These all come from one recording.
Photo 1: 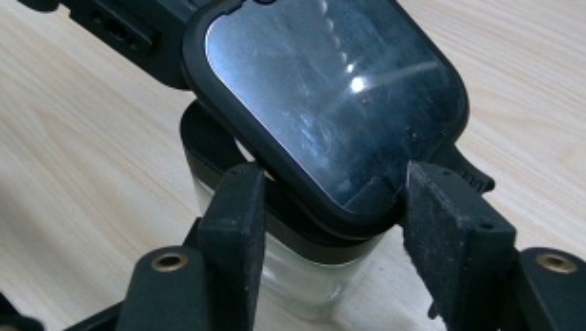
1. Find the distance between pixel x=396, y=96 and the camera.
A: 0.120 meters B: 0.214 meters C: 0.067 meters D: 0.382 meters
A
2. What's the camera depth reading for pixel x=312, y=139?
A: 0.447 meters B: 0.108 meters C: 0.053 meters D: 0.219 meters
B
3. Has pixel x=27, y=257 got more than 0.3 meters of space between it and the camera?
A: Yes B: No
B
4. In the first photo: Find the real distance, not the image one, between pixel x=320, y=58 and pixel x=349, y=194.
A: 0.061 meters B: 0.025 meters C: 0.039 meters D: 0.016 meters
C
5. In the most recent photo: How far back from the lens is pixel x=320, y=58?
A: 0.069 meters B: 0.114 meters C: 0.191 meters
B
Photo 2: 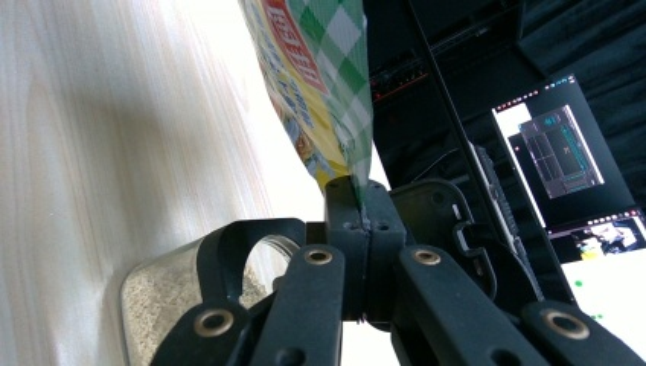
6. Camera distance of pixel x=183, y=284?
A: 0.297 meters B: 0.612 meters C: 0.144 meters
C
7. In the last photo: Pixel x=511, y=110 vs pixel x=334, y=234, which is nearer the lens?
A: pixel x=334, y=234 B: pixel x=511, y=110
A
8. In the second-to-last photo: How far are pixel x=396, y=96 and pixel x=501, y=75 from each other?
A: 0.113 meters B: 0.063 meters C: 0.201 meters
C
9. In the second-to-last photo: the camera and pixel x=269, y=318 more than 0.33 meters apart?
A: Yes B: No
B
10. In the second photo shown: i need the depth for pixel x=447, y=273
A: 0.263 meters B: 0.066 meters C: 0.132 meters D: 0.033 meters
B
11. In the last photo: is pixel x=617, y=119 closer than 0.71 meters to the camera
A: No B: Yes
A
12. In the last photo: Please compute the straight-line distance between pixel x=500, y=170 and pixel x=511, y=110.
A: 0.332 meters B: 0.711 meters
A
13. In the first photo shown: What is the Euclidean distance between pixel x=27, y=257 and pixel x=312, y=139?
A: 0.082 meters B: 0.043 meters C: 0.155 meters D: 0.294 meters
C
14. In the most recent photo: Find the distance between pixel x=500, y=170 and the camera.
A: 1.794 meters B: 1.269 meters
A
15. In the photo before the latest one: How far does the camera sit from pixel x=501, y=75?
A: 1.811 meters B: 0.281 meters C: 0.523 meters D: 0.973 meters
B
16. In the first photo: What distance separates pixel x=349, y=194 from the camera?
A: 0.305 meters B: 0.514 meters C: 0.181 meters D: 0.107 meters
D
